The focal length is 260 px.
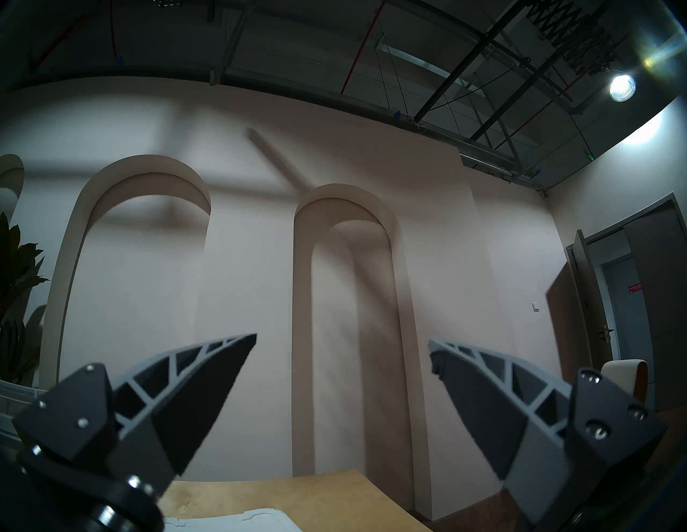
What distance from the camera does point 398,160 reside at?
7.208ft

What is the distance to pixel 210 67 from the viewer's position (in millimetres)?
1693

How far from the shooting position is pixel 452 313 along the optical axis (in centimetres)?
180.1

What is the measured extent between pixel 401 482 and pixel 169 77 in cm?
329.7

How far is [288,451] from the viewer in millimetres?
1190

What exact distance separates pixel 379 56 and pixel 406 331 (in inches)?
128.06

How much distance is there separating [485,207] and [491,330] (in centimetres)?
151.6

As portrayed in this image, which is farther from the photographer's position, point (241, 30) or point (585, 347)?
point (585, 347)

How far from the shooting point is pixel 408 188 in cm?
210.7

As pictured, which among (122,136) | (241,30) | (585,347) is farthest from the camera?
(585,347)

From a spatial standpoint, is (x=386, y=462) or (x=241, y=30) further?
(x=241, y=30)

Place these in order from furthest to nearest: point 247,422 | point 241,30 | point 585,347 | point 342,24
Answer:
point 585,347 > point 342,24 > point 241,30 > point 247,422

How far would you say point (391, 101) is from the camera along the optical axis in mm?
3015

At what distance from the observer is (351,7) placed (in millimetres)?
2229

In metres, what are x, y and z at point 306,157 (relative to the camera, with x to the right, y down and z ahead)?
(-0.238, -0.779, 1.854)

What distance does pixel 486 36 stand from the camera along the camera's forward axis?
143.7cm

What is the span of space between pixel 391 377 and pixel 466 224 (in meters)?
1.435

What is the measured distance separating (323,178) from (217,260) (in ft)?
3.013

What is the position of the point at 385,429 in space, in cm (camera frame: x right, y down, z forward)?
(28.5, 103.3, 155.5)

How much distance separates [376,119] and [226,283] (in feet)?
6.403

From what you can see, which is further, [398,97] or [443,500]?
[398,97]

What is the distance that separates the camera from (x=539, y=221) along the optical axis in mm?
3108

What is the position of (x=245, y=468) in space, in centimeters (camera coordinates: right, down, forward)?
(-44.9, 96.7, 110.3)
